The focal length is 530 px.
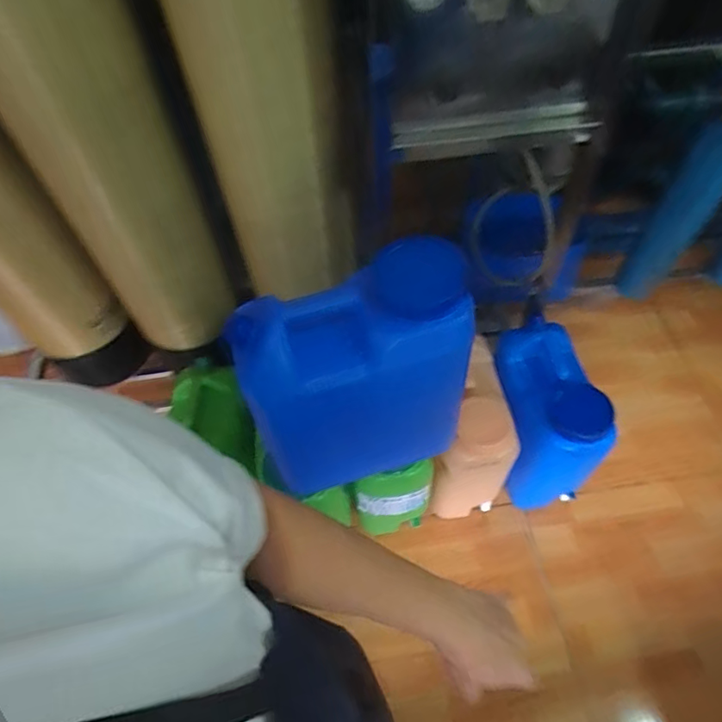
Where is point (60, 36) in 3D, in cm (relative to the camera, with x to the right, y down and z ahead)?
(-38.9, -42.0, 68.8)

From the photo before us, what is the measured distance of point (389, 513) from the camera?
116.0cm

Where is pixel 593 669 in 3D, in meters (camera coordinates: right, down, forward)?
(0.509, 0.678, 1.165)

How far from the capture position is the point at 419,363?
0.705 m

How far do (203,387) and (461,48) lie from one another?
0.778 meters

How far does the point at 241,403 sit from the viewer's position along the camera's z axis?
112.6cm

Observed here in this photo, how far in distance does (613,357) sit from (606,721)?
36.19 inches

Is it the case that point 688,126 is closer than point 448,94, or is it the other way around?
point 448,94

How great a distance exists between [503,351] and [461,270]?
57.7 cm

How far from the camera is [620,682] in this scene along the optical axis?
114.9 centimetres

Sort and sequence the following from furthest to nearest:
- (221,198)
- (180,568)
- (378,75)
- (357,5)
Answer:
1. (221,198)
2. (357,5)
3. (378,75)
4. (180,568)

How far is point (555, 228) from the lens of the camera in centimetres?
107.2

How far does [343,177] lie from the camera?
1074mm

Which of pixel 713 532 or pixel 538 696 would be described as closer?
pixel 538 696

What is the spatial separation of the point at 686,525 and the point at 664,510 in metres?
0.055

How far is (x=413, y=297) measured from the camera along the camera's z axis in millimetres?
660

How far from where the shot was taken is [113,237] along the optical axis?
3.422ft

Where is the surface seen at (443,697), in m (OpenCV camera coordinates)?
(0.177, 0.723, 1.141)

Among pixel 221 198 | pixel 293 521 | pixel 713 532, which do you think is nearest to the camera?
pixel 293 521

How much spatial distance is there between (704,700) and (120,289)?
1.513 metres

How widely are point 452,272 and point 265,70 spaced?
43.5 centimetres

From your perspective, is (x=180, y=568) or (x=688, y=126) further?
(x=688, y=126)

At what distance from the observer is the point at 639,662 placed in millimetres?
1169
